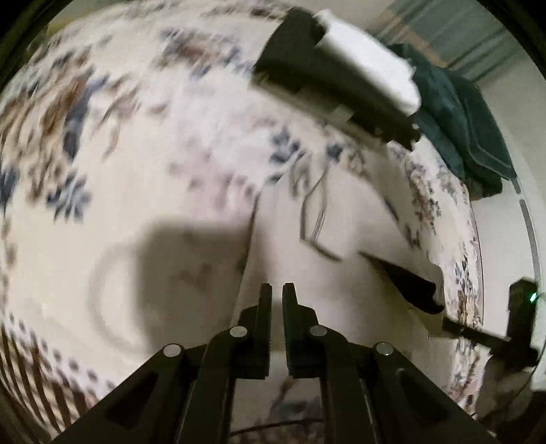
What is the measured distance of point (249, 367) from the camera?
0.196ft

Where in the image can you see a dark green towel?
(458,117)

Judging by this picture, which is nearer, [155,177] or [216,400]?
[216,400]

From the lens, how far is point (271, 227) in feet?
0.749

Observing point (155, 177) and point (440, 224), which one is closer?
point (155, 177)

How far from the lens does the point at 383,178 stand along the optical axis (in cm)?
39.0

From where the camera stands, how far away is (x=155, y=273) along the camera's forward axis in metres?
0.179

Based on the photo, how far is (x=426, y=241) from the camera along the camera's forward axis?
40.3 cm

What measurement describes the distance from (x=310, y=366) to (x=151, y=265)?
176 mm

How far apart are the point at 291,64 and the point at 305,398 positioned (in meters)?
0.457

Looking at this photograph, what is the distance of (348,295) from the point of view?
0.710ft

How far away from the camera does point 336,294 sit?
0.700ft

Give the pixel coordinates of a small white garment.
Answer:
[343,286]

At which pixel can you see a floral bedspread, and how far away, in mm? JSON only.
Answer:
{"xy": [141, 142], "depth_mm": 213}

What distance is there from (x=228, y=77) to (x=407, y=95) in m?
0.313

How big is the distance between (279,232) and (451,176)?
871 mm

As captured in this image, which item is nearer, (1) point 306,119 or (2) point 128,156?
(2) point 128,156

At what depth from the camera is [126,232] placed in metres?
0.180

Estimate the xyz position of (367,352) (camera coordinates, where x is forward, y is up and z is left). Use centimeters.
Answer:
(6.3, -4.7, -3.5)

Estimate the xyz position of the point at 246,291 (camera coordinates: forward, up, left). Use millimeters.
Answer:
(199, -67, 26)
